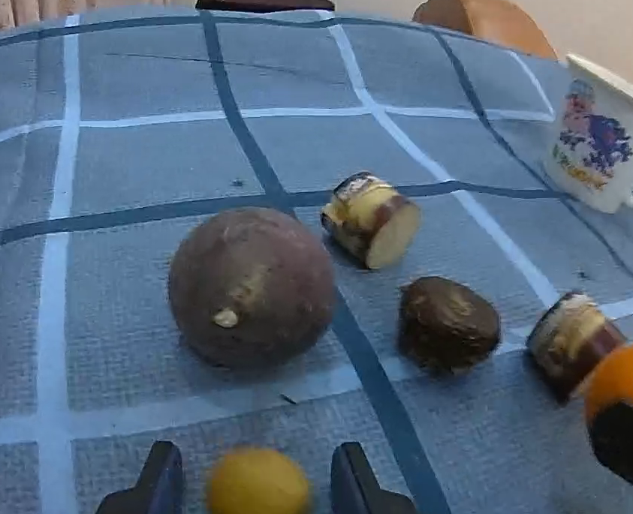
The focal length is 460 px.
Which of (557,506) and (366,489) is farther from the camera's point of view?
(557,506)

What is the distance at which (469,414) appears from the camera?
146 millimetres

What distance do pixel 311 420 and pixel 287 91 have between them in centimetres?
25.1

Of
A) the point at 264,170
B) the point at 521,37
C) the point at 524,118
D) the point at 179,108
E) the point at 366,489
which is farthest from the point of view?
the point at 521,37

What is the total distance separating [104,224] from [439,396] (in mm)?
155

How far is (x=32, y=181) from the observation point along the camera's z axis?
0.686ft

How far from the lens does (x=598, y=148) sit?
27.8 centimetres

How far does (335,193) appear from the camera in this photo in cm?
19.2

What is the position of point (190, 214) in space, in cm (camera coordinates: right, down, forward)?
(-5.6, -2.0, 20.4)

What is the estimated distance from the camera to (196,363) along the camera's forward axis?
0.143m

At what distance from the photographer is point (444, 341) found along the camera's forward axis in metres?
0.146

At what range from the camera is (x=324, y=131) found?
0.952 feet

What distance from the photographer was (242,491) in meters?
0.095

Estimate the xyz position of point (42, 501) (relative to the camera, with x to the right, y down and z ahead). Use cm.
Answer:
(-7.4, 6.5, 9.6)

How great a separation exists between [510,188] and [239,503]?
0.261m

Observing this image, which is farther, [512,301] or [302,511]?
[512,301]

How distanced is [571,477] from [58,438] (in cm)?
17.0

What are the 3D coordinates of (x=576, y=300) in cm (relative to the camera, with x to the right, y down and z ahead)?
(9.9, 1.2, 15.6)

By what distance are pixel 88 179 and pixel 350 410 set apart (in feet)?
0.563

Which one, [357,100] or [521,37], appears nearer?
[357,100]

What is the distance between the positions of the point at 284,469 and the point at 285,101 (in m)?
0.265

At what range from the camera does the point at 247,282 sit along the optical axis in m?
0.116

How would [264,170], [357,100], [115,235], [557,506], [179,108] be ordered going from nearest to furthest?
1. [557,506]
2. [115,235]
3. [264,170]
4. [179,108]
5. [357,100]
